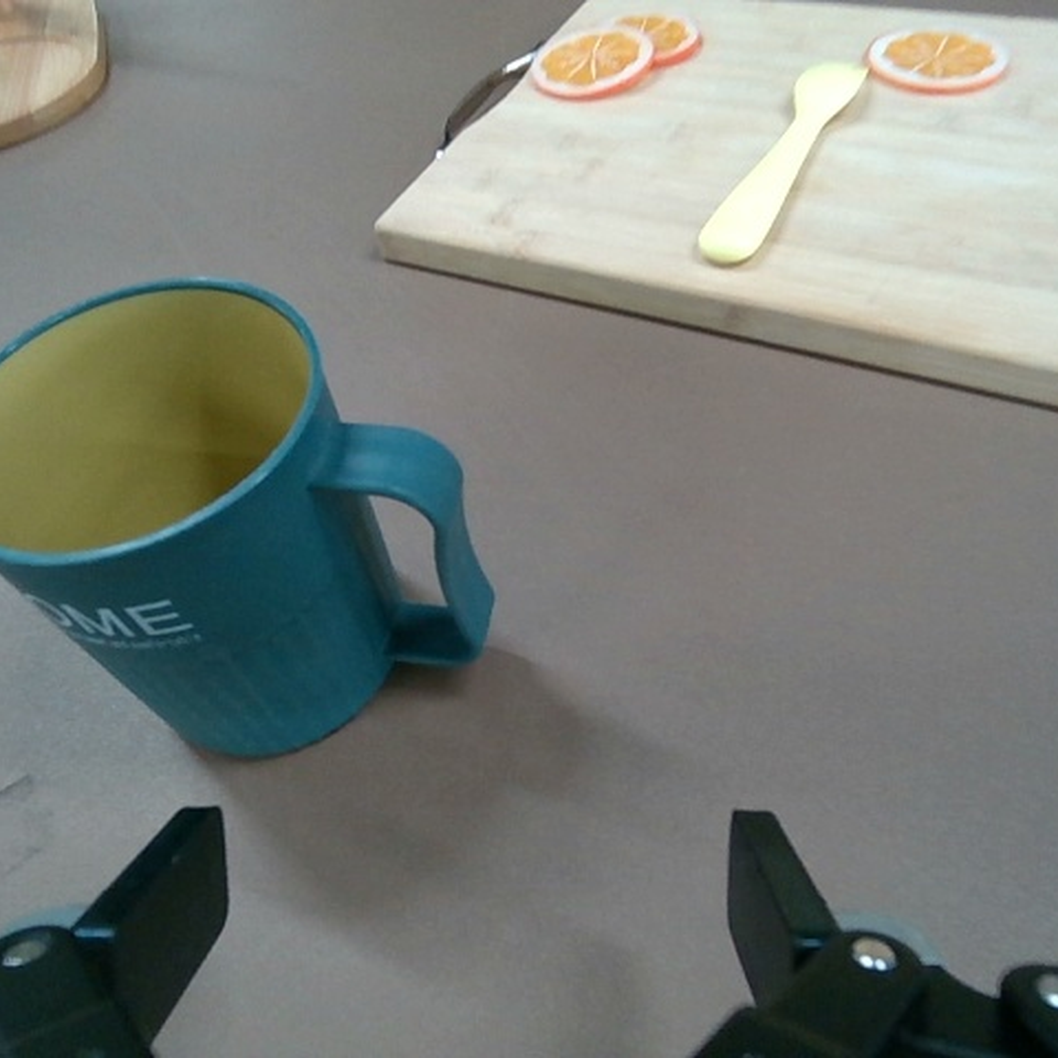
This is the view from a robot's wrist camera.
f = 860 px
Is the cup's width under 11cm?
yes
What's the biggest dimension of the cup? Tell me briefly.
Looks like 11.9cm.
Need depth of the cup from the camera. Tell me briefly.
Somewhere near 23.4cm.
